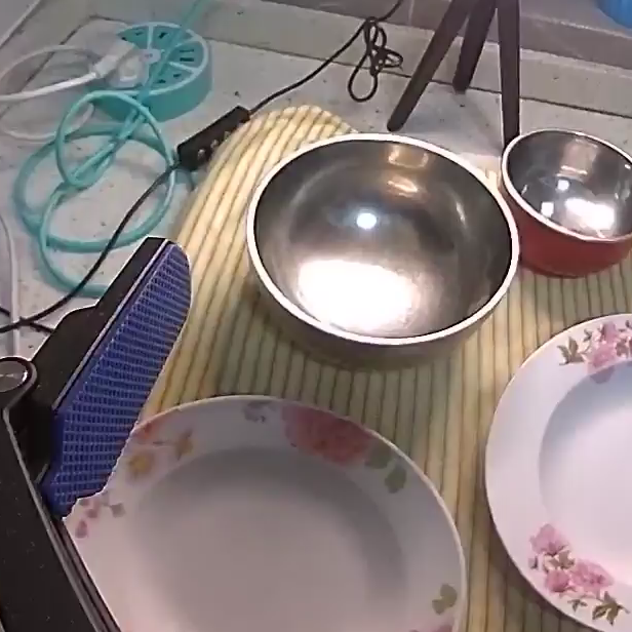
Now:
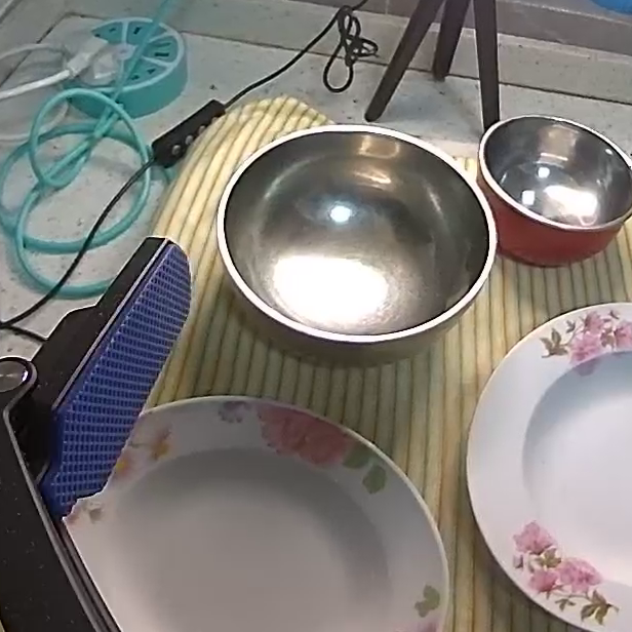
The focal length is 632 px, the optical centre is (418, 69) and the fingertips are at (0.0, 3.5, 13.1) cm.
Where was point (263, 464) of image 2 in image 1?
[285, 463]
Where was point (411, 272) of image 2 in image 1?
[434, 279]
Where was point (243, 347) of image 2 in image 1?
[267, 348]
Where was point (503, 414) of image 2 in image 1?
[520, 420]
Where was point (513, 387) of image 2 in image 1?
[530, 394]
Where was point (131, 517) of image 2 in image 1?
[153, 514]
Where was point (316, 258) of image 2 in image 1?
[341, 262]
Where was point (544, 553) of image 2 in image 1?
[558, 554]
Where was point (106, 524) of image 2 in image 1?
[126, 520]
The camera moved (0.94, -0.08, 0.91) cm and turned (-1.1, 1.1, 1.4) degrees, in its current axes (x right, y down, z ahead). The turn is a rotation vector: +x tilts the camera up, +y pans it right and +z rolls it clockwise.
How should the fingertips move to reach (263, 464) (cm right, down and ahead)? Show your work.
Same point in image 1: (285, 463)
Lens distortion: too large to triangulate
Depth by eye ~ 25.3 cm
Right of the camera ~ -7.4 cm
Down from the camera ~ 18.9 cm
Offset = (right, down, depth) - fingertips = (-7.4, 18.9, 25.3) - (0.0, 3.5, 13.1) = (-7.4, 15.4, 12.2) cm
Between the fingers? no
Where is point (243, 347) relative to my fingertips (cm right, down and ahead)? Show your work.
Same point in image 1: (267, 348)
Lens distortion: too large to triangulate
Depth by eye ~ 32.0 cm
Right of the camera ~ -9.8 cm
Down from the camera ~ 15.5 cm
Offset = (right, down, depth) - fingertips = (-9.8, 15.5, 32.0) - (0.0, 3.5, 13.1) = (-9.8, 12.0, 18.9) cm
Between the fingers? no
